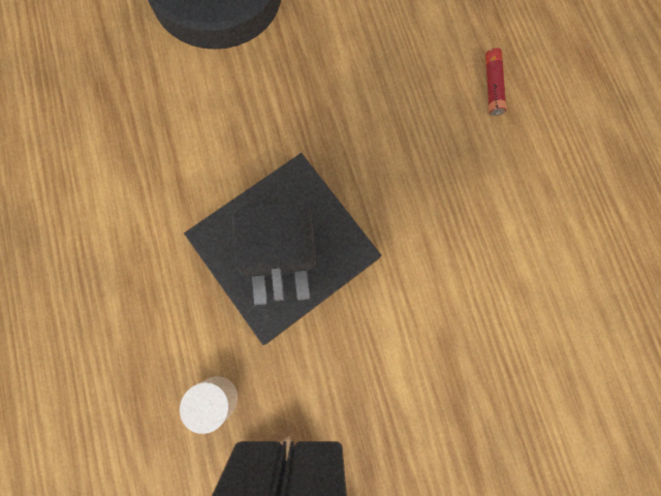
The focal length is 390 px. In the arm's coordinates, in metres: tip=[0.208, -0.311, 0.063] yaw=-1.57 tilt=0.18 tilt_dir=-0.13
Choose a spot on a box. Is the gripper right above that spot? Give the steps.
Box: at (331, 241)
Going straight down, the gripper lands at: (302, 392)
Offset right in the image ≈ 0.015 m
Offset up in the image ≈ 0.084 m
Image right, in the arm's axes = (cos(yaw), sin(yaw)) = (cos(-1.57), sin(-1.57)) = (0.001, -1.000)
Image up, in the arm's axes = (-sin(yaw), cos(yaw)) = (1.000, 0.001)
Move = offset right · image right + offset up · image up = 0.015 · (0.001, -1.000) + 0.084 · (1.000, 0.001) = (0.084, -0.015) m
Target = tip + move = (0.208, -0.311) + (0.084, -0.015) = (0.292, -0.326) m
Length of the move = √(0.084² + (-0.015)²) = 0.085 m
Lined up (within 0.02 m)? 0.085 ≥ 0.02, so no
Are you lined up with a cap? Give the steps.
Cap: at (208, 404)
Going straight down, the gripper lands at: (302, 392)
Offset right in the image ≈ -0.047 m
Offset up in the image ≈ -0.001 m
Image right, in the arm's axes = (cos(yaw), sin(yaw)) = (cos(-1.57), sin(-1.57)) = (0.001, -1.000)
Image up, in the arm's axes = (-sin(yaw), cos(yaw)) = (1.000, 0.001)
Move = offset right · image right + offset up · image up = -0.047 · (0.001, -1.000) + (-0.001) · (1.000, 0.001) = (-0.001, 0.047) m
Target = tip + move = (0.208, -0.311) + (-0.001, 0.047) = (0.207, -0.264) m
Length of the move = √((-0.001)² + 0.047²) = 0.047 m
Lined up (within 0.02 m)? 0.047 ≥ 0.02, so no
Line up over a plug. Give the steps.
Plug: at (274, 246)
Going straight down, the gripper lands at: (302, 392)
Offset right in the image ≈ -0.012 m
Offset up in the image ≈ 0.073 m
Image right, in the arm's axes = (cos(yaw), sin(yaw)) = (cos(-1.57), sin(-1.57)) = (0.001, -1.000)
Image up, in the arm's axes = (-sin(yaw), cos(yaw)) = (1.000, 0.001)
Move = offset right · image right + offset up · image up = -0.012 · (0.001, -1.000) + 0.073 · (1.000, 0.001) = (0.073, 0.012) m
Target = tip + move = (0.208, -0.311) + (0.073, 0.012) = (0.281, -0.299) m
Length of the move = √(0.073² + 0.012²) = 0.074 m
Lined up before moving (within 0.02 m)? 0.074 ≥ 0.02, so no
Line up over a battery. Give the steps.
Battery: at (496, 82)
Going straight down, the gripper lands at: (302, 392)
Offset right in the image ≈ 0.124 m
Offset up in the image ≈ 0.193 m
Image right, in the arm's axes = (cos(yaw), sin(yaw)) = (cos(-1.57), sin(-1.57)) = (0.001, -1.000)
Image up, in the arm's axes = (-sin(yaw), cos(yaw)) = (1.000, 0.001)
Move = offset right · image right + offset up · image up = 0.124 · (0.001, -1.000) + 0.193 · (1.000, 0.001) = (0.193, -0.124) m
Target = tip + move = (0.208, -0.311) + (0.193, -0.124) = (0.401, -0.435) m
Length of the move = √(0.193² + (-0.124)²) = 0.229 m
Lined up before moving (within 0.02 m)? 0.229 ≥ 0.02, so no
